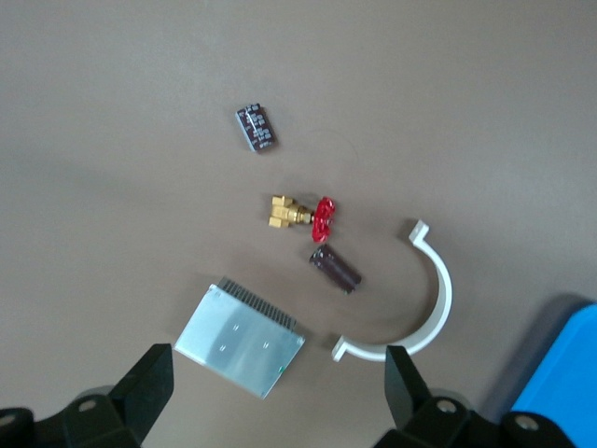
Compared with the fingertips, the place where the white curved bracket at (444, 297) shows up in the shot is higher.
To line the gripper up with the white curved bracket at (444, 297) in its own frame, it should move 0.180 meters right and 0.043 meters down.
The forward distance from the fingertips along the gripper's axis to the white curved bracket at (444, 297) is 0.263 meters.
